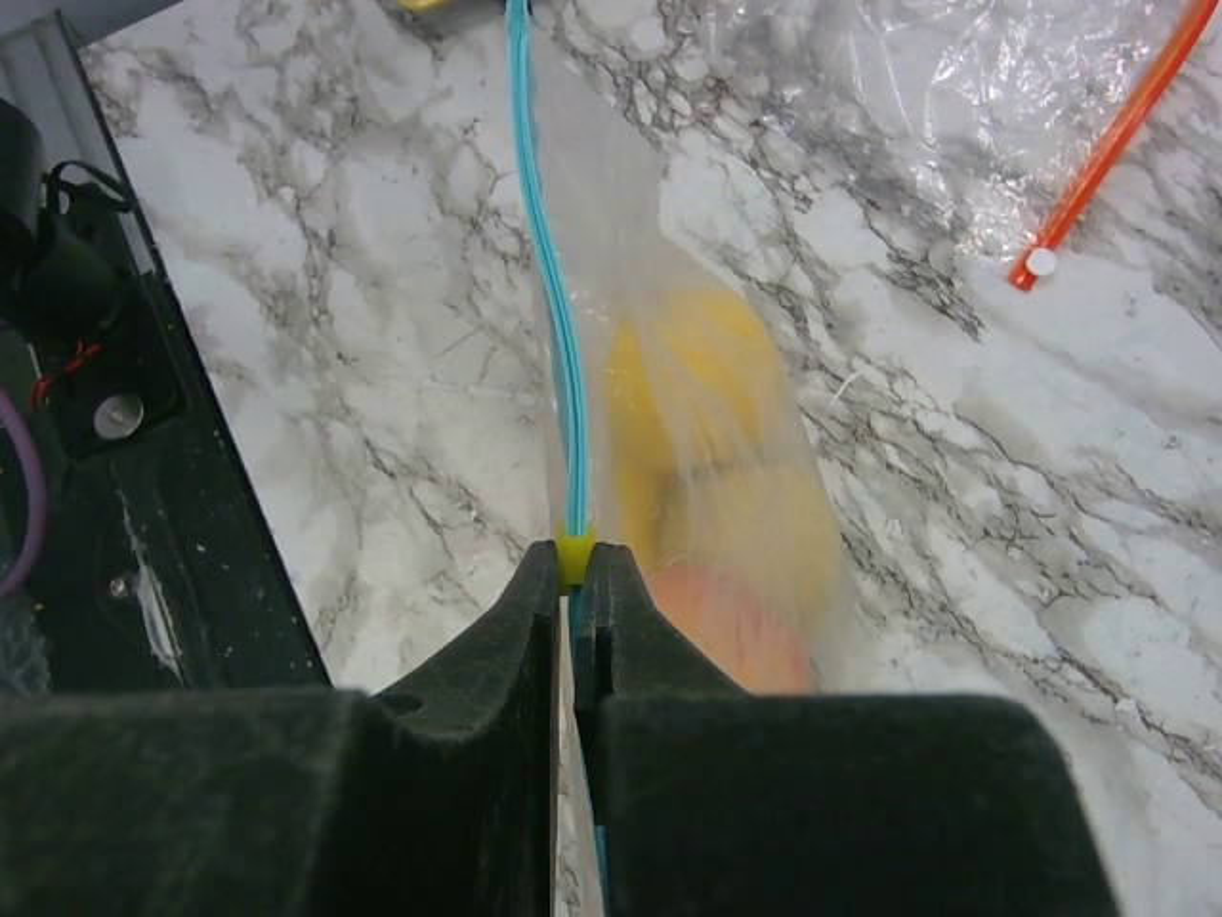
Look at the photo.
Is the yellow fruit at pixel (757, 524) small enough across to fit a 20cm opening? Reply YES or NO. YES
